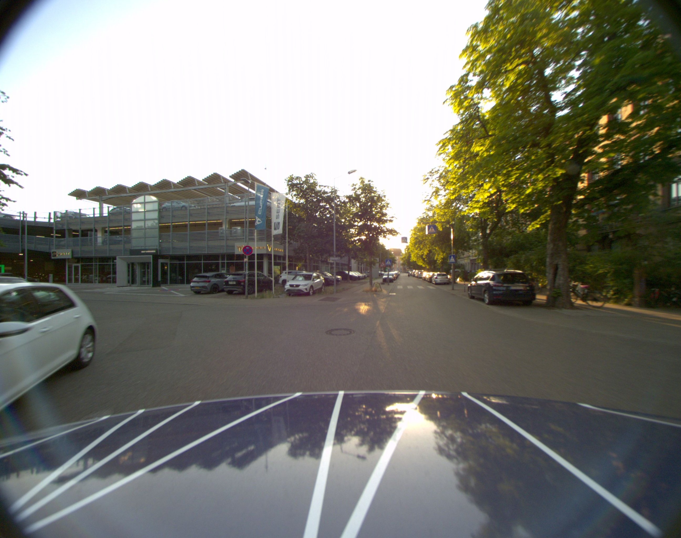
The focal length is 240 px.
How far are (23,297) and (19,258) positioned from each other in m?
84.0

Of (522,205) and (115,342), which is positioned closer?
(115,342)

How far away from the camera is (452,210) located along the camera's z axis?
63.6 feet

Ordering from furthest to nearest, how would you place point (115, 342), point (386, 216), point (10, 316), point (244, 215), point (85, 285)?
1. point (85, 285)
2. point (244, 215)
3. point (386, 216)
4. point (115, 342)
5. point (10, 316)

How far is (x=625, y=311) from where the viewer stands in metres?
9.34

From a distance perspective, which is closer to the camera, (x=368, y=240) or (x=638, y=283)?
(x=638, y=283)

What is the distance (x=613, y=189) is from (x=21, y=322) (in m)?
15.3

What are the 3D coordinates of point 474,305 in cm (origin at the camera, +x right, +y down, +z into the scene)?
(684, 174, 1233)

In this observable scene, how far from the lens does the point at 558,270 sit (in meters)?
10.3

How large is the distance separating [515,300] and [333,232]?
13011mm

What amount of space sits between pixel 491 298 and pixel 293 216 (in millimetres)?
16107

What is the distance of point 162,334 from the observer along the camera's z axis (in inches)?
255

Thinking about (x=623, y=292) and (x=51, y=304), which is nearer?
(x=51, y=304)

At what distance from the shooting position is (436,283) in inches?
1138

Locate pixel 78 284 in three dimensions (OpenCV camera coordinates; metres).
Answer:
(-30.78, 1.48, 28.01)

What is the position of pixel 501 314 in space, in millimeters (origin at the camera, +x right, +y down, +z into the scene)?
(6491, 1728, 9700)

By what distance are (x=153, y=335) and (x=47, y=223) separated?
41763 millimetres

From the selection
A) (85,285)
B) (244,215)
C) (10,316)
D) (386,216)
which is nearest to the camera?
(10,316)

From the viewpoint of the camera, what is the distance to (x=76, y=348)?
379 centimetres

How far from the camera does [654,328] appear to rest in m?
6.97

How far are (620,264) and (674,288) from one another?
173 cm

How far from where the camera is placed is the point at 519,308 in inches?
428

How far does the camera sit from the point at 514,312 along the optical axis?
9.91 m
